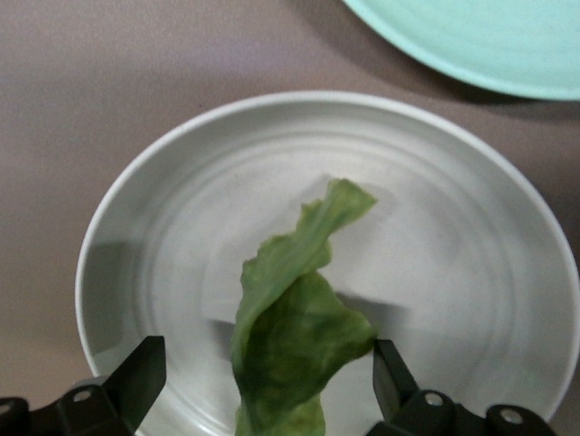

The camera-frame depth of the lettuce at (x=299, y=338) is 133 millimetres.
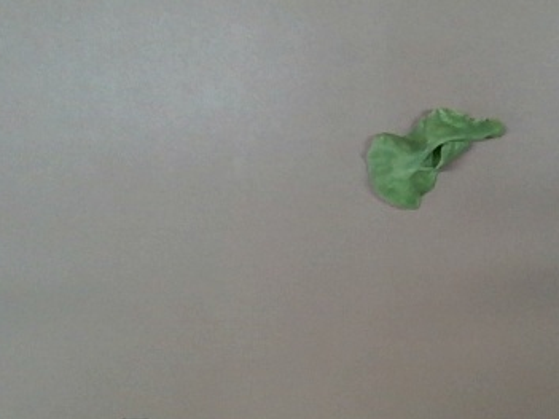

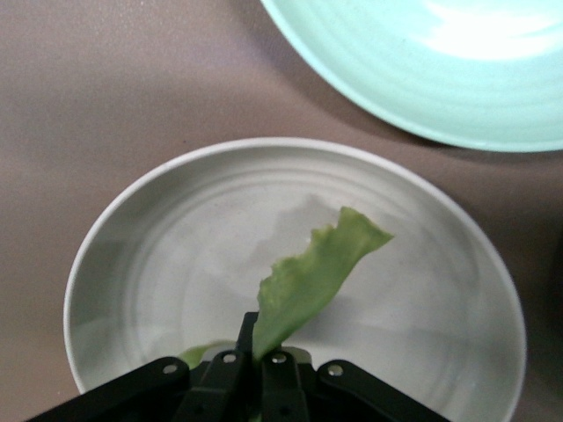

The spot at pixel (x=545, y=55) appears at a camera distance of 116 millimetres.
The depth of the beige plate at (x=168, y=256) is 156 millimetres.
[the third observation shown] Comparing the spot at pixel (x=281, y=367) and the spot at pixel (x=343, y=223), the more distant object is the spot at pixel (x=343, y=223).
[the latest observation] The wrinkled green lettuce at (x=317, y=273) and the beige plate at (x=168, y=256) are 69 millimetres apart.
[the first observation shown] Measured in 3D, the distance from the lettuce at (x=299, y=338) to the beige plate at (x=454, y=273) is 67 millimetres.
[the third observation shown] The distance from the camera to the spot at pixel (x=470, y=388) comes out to 151 millimetres.
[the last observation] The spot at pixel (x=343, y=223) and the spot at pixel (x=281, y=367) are 60 millimetres apart.
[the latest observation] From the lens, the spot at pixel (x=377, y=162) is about 117 millimetres away.
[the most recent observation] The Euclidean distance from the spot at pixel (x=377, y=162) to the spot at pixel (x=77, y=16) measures 133 millimetres.
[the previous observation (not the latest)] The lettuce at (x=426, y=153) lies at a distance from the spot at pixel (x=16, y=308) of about 456 millimetres.
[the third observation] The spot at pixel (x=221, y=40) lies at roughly 135 millimetres from the camera.
